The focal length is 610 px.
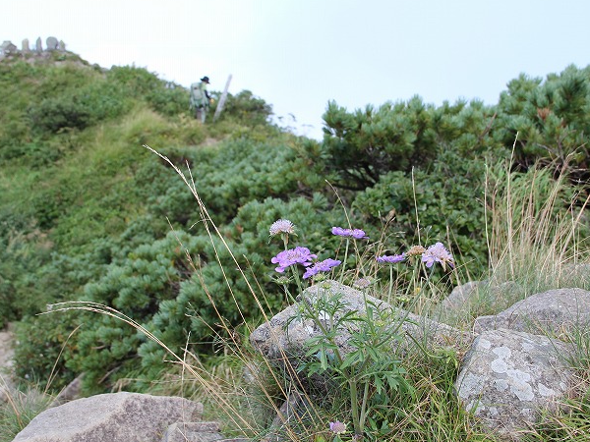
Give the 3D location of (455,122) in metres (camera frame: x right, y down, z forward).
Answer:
(1.49, -0.91, 5.59)

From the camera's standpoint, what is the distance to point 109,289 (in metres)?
5.56

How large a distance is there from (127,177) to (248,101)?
5.64 m

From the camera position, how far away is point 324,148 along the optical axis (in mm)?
5903

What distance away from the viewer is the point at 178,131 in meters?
14.7

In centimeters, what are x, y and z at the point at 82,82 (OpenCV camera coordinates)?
(-666, -433, 1919)

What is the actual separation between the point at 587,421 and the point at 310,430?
104cm

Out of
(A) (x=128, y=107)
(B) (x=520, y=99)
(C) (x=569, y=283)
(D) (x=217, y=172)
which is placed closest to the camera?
(C) (x=569, y=283)

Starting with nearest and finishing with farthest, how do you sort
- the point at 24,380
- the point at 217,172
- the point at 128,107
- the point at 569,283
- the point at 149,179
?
the point at 569,283 < the point at 24,380 < the point at 217,172 < the point at 149,179 < the point at 128,107

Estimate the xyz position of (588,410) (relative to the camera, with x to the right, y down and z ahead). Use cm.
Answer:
(109, 70, 225)

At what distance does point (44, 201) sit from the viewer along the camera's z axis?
485 inches

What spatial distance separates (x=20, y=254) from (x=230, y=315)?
6.56 m

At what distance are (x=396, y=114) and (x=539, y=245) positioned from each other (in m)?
1.73

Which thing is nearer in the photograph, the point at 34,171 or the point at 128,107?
the point at 34,171

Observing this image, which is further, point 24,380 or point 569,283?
point 24,380

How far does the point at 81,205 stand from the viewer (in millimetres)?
12080

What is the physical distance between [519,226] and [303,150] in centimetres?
224

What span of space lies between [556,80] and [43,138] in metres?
12.8

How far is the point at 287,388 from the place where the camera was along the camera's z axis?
277cm

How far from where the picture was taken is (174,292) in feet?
17.1

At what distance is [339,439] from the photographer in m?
2.21

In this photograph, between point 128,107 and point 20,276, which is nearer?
point 20,276

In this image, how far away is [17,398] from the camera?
169 inches
